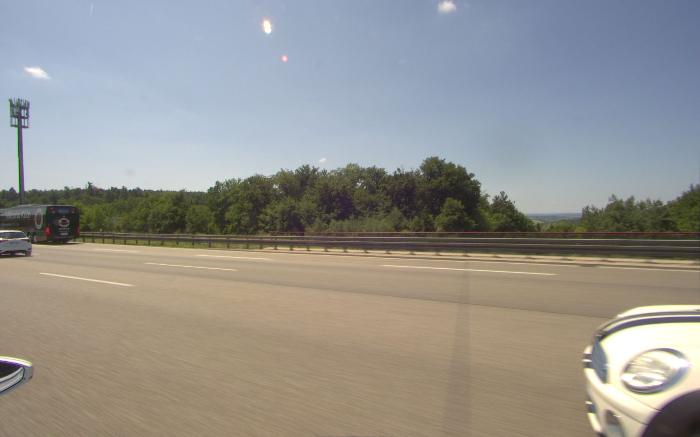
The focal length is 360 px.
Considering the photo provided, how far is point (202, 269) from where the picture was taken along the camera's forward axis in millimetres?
13874

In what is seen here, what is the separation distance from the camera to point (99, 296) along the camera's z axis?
27.9 feet

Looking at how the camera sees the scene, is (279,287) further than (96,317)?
Yes

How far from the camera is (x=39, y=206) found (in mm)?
34586

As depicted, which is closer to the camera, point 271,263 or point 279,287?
point 279,287

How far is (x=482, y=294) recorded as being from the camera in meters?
8.12

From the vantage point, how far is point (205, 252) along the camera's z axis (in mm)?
22989

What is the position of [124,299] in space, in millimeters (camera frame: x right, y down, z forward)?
(-5091, 1626, 8080)

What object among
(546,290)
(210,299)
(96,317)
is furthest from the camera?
(546,290)

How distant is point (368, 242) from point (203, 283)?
11.4 m

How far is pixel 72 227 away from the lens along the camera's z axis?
32.8 metres

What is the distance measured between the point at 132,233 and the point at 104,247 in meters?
10.8

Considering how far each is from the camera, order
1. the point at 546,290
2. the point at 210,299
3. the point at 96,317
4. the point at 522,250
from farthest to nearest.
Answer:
the point at 522,250 → the point at 546,290 → the point at 210,299 → the point at 96,317

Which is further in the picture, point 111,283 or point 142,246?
point 142,246

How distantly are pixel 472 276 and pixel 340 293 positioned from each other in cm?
485

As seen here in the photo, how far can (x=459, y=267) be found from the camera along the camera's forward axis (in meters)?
13.7

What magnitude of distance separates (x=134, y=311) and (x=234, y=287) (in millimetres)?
2867

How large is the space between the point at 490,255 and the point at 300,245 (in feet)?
34.9

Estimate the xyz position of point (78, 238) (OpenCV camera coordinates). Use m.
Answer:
(-24.11, 1.15, 31.69)

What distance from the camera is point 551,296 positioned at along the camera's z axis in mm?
7770

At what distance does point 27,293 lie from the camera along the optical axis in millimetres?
9086

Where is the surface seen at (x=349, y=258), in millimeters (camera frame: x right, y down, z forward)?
(-30, 1637, 18353)

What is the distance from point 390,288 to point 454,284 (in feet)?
5.99
